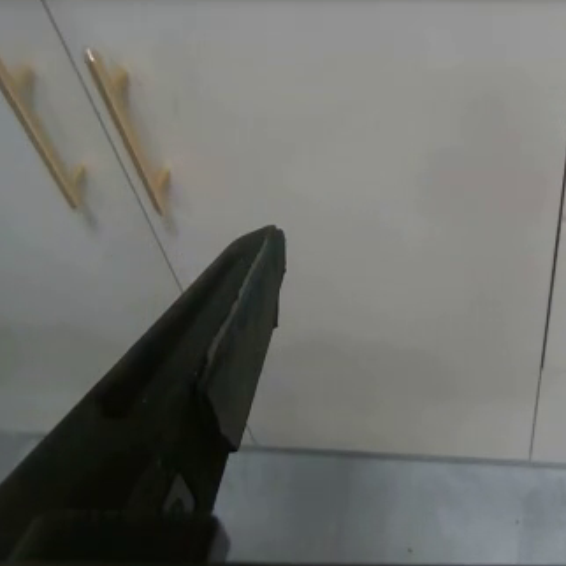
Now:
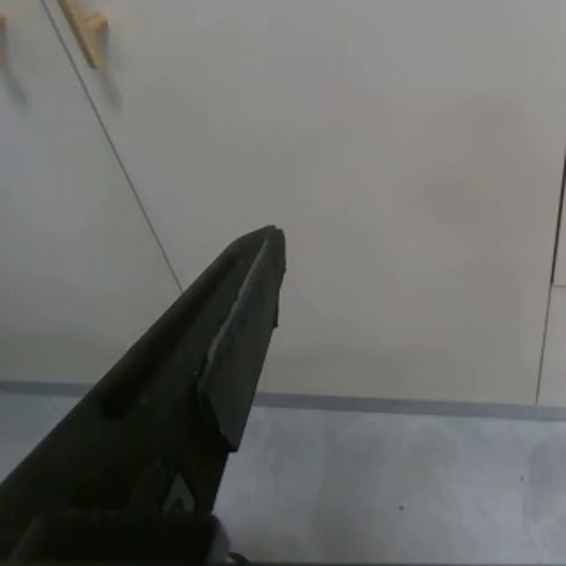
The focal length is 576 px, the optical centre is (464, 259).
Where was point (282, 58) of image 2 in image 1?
[316, 203]
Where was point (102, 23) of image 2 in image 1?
[166, 175]
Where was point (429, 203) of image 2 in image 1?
[438, 307]
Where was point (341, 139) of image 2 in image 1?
[364, 261]
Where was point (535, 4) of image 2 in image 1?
[526, 171]
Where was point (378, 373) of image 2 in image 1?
[390, 433]
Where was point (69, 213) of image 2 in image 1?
[125, 309]
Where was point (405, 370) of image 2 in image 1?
[414, 431]
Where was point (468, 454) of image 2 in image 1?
[469, 498]
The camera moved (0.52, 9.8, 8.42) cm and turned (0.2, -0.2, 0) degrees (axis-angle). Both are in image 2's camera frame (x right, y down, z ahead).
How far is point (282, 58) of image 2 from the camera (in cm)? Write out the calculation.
Match in image 1: (316, 203)
Lens distortion: small
With the camera's turn undone = (316, 203) rotated by (-0.2, 0.2, 0) degrees = (318, 205)
Parallax in y = 205 − 58 = 147 px
Pixels from centre = 205 − 259 = -54 px
Depth = (focal length × move down − pixels from centre × move ahead) ÷ parallax = (576 × 9.8 − (-54) × 8.42) ÷ 147 = (5644.8 − (-454.68)) ÷ 147 = 6099.48 ÷ 147 = 41.5 cm
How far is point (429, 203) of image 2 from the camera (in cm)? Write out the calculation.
Match in image 1: (438, 307)
Lens distortion: small
With the camera's turn undone = (438, 307) rotated by (-0.2, 0.2, 0) degrees = (440, 309)
Parallax in y = 309 − 203 = 106 px
Pixels from centre = 309 − 259 = 50 px
Depth = (focal length × move down − pixels from centre × move ahead) ÷ parallax = (576 × 9.8 − 50 × 8.42) ÷ 106 = (5644.8 − 421) ÷ 106 = 5223.8 ÷ 106 = 49.3 cm
